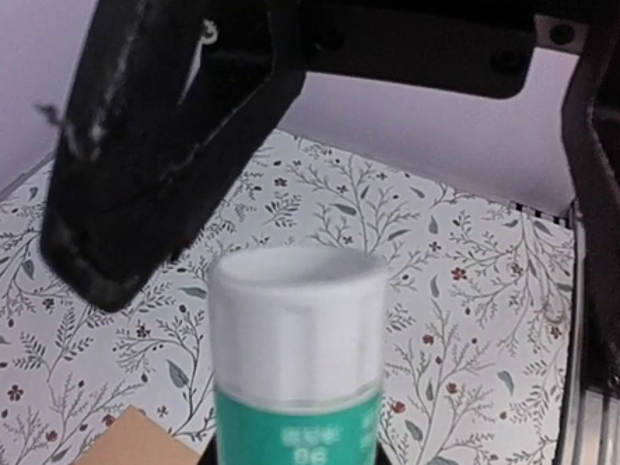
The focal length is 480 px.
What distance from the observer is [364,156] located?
26.68 inches

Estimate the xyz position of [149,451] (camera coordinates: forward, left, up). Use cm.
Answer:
(36.0, 13.3, -18.7)

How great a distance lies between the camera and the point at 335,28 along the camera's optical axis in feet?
0.31

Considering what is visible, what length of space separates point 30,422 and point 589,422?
1.727 ft

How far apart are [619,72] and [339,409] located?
0.07 m

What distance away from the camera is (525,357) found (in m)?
0.45

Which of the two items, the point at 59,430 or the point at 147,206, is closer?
the point at 147,206

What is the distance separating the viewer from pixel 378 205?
1.936 feet

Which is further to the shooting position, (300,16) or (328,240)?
(328,240)

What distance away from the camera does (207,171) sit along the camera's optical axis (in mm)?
66

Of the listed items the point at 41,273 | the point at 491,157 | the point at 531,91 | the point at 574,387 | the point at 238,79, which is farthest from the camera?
the point at 491,157

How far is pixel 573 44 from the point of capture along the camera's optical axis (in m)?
0.09

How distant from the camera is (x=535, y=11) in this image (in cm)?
8.3

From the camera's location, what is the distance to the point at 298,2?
0.09m

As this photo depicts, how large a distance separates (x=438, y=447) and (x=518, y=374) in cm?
11.6

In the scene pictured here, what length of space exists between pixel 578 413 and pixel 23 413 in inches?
20.68

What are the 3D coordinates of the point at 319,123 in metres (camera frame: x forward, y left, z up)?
(0.710, -0.015, 0.164)

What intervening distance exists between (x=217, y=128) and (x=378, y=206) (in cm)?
52.8

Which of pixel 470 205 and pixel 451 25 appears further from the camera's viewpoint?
pixel 470 205

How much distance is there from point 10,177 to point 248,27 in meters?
0.66

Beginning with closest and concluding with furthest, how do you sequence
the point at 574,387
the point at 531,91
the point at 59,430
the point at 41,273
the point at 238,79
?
1. the point at 238,79
2. the point at 59,430
3. the point at 574,387
4. the point at 41,273
5. the point at 531,91

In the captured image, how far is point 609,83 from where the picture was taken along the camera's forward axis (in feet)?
0.22

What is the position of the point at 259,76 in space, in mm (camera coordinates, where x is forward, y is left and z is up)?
(85, 9, 29)
